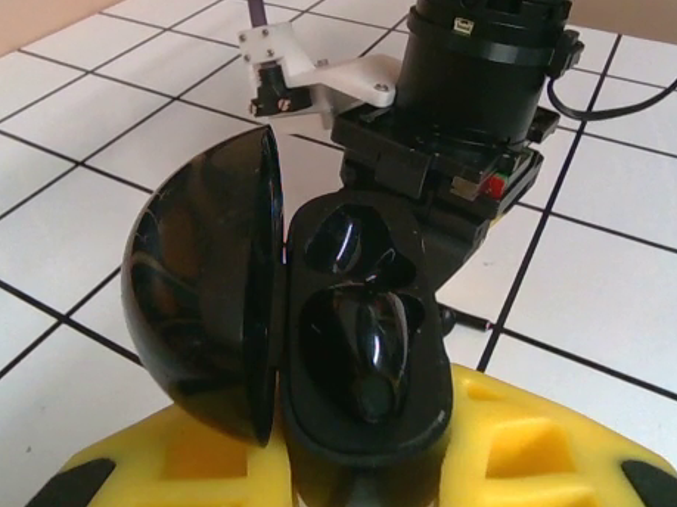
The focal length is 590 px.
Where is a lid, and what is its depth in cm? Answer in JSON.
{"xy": [201, 267], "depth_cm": 6.2}
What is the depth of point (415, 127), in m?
0.225
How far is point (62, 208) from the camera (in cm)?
36.9
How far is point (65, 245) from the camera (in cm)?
34.4
